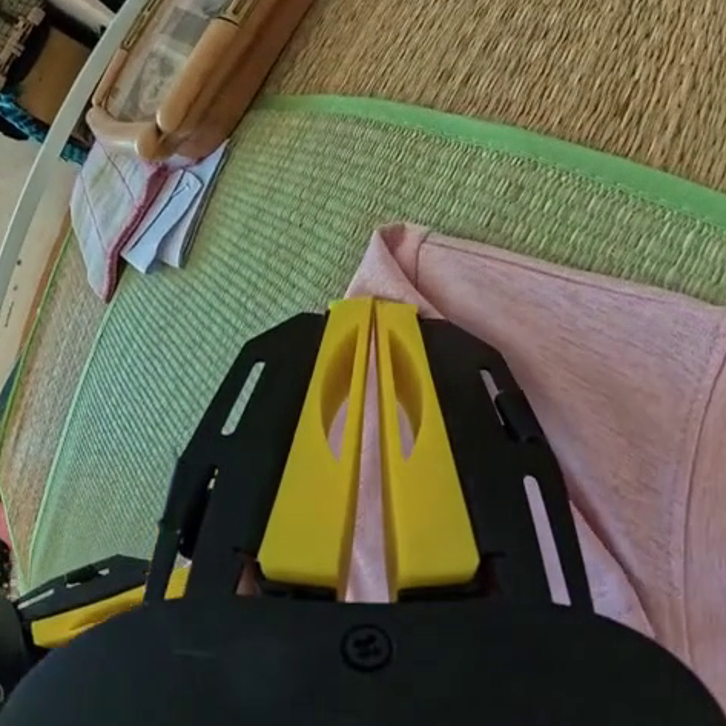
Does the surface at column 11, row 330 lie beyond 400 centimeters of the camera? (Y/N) N
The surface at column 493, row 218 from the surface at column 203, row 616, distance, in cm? 14.4 centimeters
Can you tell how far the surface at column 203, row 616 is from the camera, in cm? 5.1 centimeters
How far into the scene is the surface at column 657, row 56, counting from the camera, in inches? 4.3 inches
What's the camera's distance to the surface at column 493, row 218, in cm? 14.5 centimeters
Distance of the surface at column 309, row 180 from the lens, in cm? 21.0 centimeters
